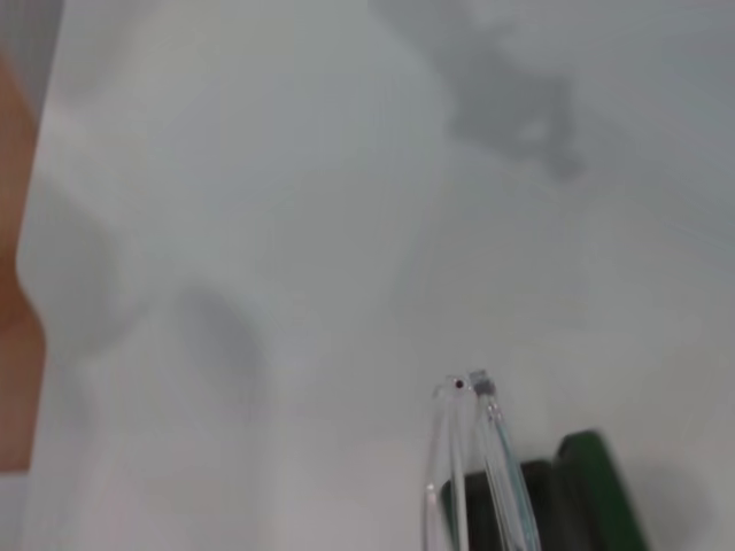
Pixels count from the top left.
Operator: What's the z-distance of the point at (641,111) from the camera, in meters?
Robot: I'd say 0.506 meters.
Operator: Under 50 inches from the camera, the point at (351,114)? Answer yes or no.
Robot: yes
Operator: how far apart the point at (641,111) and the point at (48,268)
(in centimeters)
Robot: It comes to 40.8 centimeters.
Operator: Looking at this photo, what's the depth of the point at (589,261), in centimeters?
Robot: Around 44.3 centimeters.
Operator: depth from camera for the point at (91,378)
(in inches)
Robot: I'd say 14.7 inches.
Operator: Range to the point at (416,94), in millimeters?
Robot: Depth: 488 millimeters.
